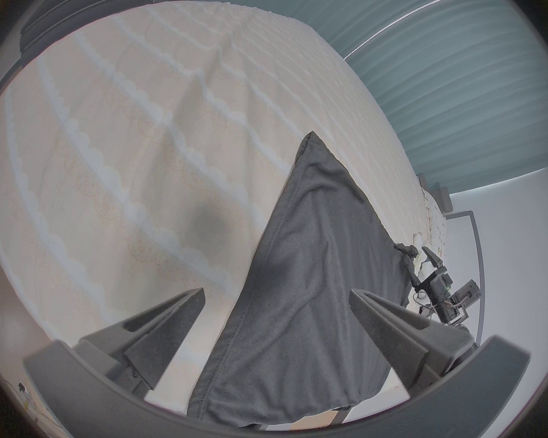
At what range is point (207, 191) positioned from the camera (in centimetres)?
14.1

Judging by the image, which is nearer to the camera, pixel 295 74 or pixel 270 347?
pixel 270 347

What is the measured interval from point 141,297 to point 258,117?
23.5cm

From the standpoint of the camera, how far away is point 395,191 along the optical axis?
1.595 ft

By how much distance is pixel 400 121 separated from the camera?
38.86 inches

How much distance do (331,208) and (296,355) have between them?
0.20 metres

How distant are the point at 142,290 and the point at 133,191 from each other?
0.08 metres

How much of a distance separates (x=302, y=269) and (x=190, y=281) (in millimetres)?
120

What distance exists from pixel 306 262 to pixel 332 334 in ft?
0.42

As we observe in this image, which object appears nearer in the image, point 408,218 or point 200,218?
point 200,218

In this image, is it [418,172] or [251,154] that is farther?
[418,172]

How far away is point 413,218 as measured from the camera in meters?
0.61

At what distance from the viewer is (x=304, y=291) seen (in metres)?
0.17

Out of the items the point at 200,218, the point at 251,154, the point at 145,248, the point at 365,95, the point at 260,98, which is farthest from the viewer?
the point at 365,95

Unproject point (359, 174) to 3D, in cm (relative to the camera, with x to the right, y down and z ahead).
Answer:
(19.0, -10.0, 31.8)

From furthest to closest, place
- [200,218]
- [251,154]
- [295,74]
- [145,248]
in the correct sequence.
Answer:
[295,74], [251,154], [200,218], [145,248]

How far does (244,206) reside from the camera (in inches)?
6.24

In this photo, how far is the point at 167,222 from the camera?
0.386 feet

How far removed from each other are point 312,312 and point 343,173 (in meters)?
0.22

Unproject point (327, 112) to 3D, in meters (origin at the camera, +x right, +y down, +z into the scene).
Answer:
(0.120, -0.238, 0.300)

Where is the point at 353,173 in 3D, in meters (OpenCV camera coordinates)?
(0.168, -0.096, 0.303)

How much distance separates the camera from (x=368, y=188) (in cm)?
33.4

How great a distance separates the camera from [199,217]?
13.4cm
